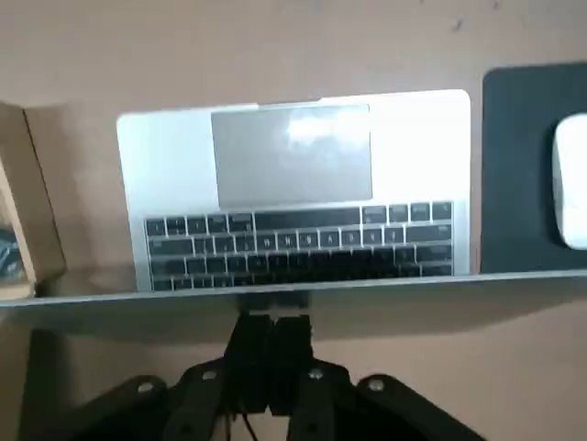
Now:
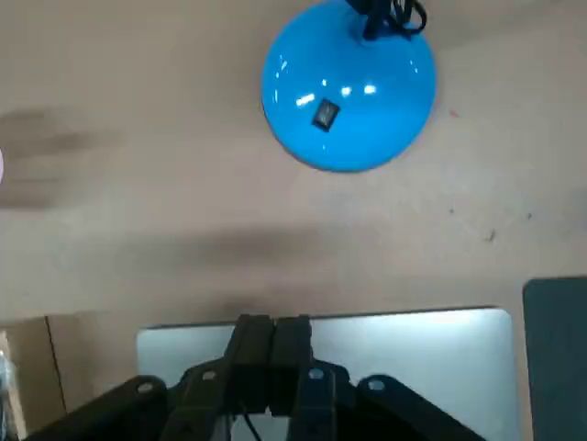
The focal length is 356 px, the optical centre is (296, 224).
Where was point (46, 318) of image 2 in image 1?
[23, 110]
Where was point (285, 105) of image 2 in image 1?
out of view
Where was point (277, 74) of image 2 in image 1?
out of view
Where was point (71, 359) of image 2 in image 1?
[53, 153]
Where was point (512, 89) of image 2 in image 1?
out of view
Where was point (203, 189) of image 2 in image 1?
out of view
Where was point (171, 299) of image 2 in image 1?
[149, 90]
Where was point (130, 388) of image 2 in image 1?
on the gripper
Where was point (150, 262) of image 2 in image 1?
[128, 52]
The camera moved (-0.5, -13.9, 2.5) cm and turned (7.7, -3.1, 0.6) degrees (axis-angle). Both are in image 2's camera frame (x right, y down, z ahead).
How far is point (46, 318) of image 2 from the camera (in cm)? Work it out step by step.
In image 1: (23, 110)
Lens distortion: small
With the camera's turn undone = (23, 110) rotated by (-7.7, 3.1, -0.6) degrees = (59, 167)
Parallax in y = 167 - 318 = -151 px
Pixels from centre = 167 - 224 = -57 px
Depth = (focal length * move down - pixels from centre * move ahead) / parallax = (356 * (-13.9) - (-57) * 2.5) / (-151) = (-4948.4 - (-142.5)) / (-151) = -4805.9 / (-151) = 31.8 cm
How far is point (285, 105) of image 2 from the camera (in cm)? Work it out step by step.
In image 1: out of view, so can't triangulate
Depth ~ 28.8 cm
